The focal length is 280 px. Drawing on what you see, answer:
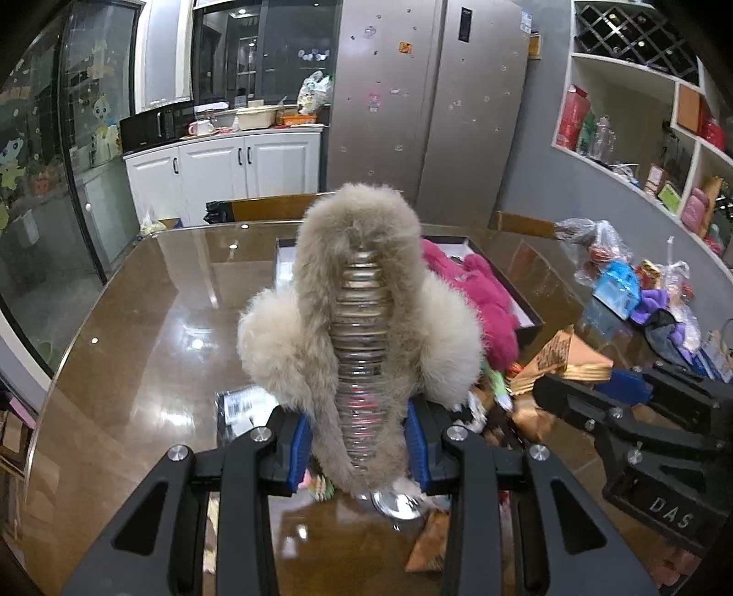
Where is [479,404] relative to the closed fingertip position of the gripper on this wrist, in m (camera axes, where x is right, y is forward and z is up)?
(0.101, 0.080, -0.047)

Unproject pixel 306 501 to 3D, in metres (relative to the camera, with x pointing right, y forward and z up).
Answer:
(-0.042, 0.183, -0.154)

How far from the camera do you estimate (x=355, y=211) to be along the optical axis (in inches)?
2.73

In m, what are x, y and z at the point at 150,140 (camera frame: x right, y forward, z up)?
(-1.283, 1.139, 1.020)

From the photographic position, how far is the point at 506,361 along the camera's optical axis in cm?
19.7

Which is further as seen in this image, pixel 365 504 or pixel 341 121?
pixel 341 121

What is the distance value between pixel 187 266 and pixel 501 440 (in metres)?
0.48

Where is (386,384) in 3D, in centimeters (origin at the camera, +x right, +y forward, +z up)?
(0.9, 9.4, -2.6)

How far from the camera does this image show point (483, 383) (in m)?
0.24

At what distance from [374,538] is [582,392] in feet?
0.59

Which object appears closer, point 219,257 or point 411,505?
point 411,505

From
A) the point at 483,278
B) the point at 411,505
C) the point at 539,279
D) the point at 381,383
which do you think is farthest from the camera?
the point at 539,279

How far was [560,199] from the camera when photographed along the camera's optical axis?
0.94 meters

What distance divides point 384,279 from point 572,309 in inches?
19.47

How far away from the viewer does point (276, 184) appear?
1543 mm

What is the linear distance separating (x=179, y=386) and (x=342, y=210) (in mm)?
275

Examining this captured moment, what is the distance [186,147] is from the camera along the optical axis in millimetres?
1249

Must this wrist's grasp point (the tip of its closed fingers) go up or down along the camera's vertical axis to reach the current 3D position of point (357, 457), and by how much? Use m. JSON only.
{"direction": "down", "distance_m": 0.024}

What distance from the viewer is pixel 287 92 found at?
1474mm

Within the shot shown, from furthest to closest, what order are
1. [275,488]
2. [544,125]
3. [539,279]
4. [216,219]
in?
[544,125], [216,219], [539,279], [275,488]

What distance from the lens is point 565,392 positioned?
101 millimetres

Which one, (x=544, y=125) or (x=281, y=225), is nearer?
(x=281, y=225)

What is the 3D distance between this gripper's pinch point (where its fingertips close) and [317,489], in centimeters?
12.5

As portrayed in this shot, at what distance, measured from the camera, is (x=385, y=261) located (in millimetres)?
77

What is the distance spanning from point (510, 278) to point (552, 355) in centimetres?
36.7

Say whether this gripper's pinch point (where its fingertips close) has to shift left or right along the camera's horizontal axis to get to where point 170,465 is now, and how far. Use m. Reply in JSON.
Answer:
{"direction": "left", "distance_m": 0.053}

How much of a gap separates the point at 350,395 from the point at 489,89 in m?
1.46
